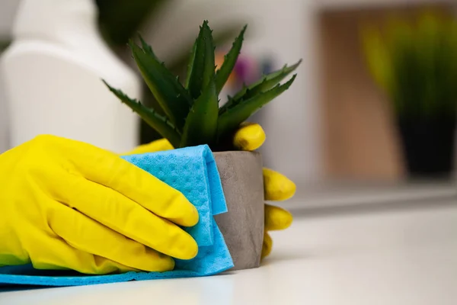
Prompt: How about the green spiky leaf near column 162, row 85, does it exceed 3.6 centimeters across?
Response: No

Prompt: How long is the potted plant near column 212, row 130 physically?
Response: It measures roughly 16.7 centimeters.

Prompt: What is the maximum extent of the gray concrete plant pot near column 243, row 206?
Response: My estimate is 7.5 centimeters.

